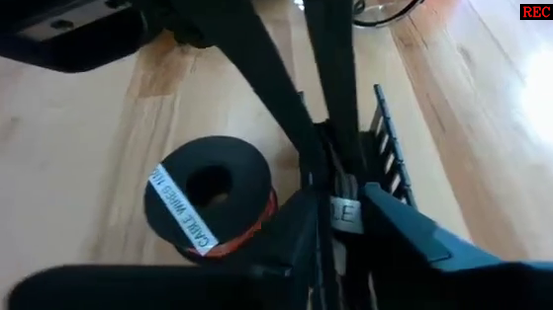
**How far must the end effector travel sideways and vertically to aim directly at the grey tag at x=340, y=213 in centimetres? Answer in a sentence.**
Centering the claw on the grey tag at x=340, y=213 means moving it 0.3 centimeters to the left and 0.0 centimeters down.

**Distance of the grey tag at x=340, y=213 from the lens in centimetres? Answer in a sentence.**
From the viewpoint of this photo, the grey tag at x=340, y=213 is 10.2 centimeters away.

